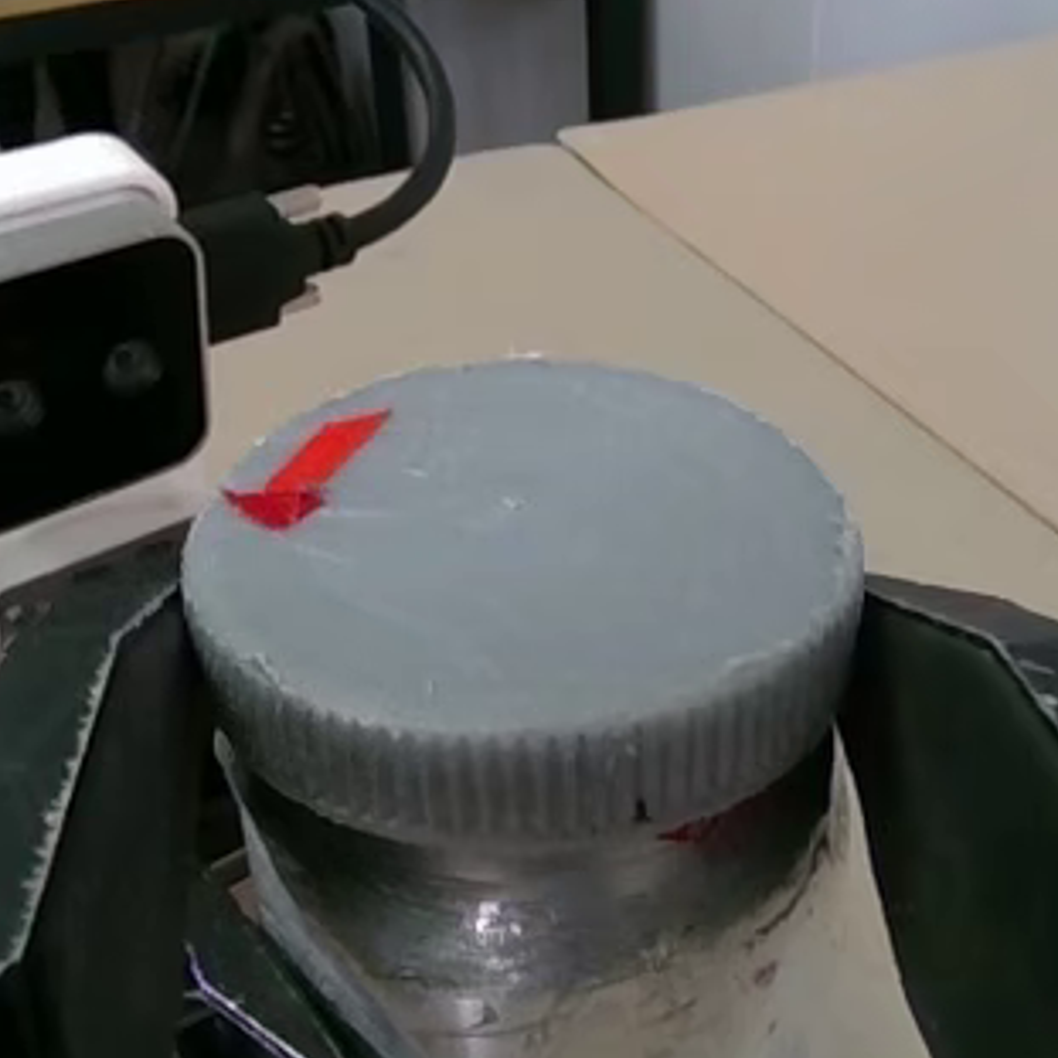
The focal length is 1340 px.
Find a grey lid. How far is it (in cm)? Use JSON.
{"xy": [559, 617], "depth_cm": 8.7}
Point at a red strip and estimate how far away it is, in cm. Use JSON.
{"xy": [297, 488], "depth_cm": 10.2}
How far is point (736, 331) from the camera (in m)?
0.584
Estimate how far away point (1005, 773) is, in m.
0.075
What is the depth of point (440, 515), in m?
0.097
